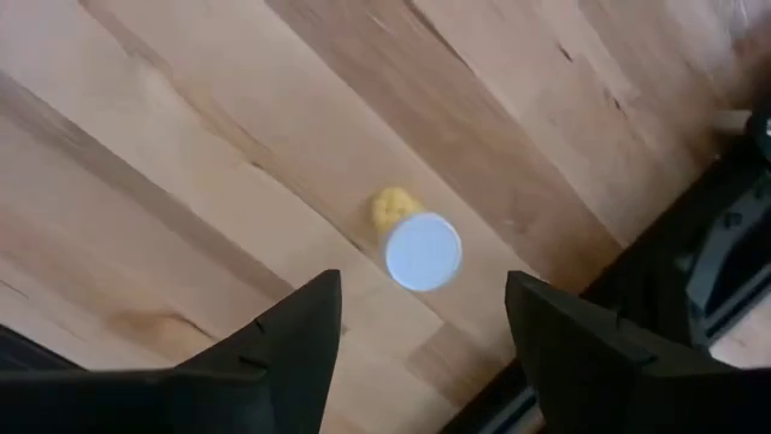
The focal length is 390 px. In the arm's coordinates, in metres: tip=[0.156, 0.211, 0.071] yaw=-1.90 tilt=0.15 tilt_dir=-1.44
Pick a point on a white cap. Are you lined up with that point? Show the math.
White cap: pixel (419, 246)
Going straight down, the gripper lands at: (413, 254)
Error right in the picture ≈ 0.003 m
Error up in the picture ≈ 0.002 m
Picture right, in the arm's axes = (cos(yaw), sin(yaw)) = (cos(-1.90), sin(-1.90)) = (-0.323, -0.946)
Picture up, in the arm's axes = (-sin(yaw), cos(yaw)) = (0.946, -0.323)
Move = error right × picture right + error up × picture up = 0.003 × (-0.323, -0.946) + 0.002 × (0.946, -0.323) = (0.001, -0.003) m
New position = tip + move = (0.156, 0.211) + (0.001, -0.003) = (0.157, 0.208) m
Distance to move = √(0.001² + (-0.003)²) = 0.003 m
Lined up (within 0.02 m)? 0.003 < 0.02, so yes
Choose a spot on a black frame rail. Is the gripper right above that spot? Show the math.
Black frame rail: pixel (712, 241)
Going straight down, the gripper lands at: (413, 254)
Error right in the picture ≈ 0.156 m
Error up in the picture ≈ -0.017 m (measured parallel to the ground, though from here the point appears above the landing spot)
Picture right, in the arm's axes = (cos(yaw), sin(yaw)) = (cos(-1.90), sin(-1.90)) = (-0.323, -0.946)
Picture up, in the arm's axes = (-sin(yaw), cos(yaw)) = (0.946, -0.323)
Move = error right × picture right + error up × picture up = 0.156 × (-0.323, -0.946) + (-0.017) × (0.946, -0.323) = (-0.066, -0.142) m
New position = tip + move = (0.156, 0.211) + (-0.066, -0.142) = (0.090, 0.069) m
Distance to move = √((-0.066)² + (-0.142)²) = 0.157 m
Lined up (within 0.02 m)? 0.157 ≥ 0.02, so no
